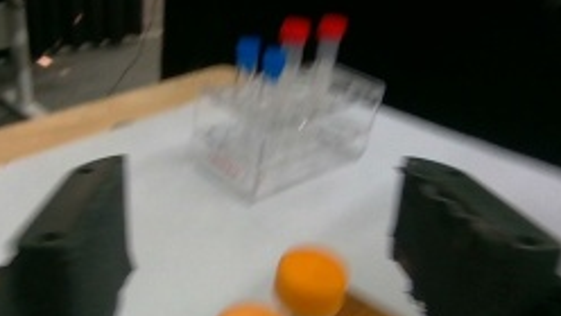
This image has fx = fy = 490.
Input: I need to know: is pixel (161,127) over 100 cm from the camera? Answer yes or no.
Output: no
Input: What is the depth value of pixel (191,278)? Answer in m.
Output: 0.307 m.
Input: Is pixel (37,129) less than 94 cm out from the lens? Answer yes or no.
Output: yes
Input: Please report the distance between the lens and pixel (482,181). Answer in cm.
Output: Close to 49.7 cm.
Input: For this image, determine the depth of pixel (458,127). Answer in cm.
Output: Close to 101.5 cm.
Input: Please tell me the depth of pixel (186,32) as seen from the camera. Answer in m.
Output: Depth: 1.540 m.
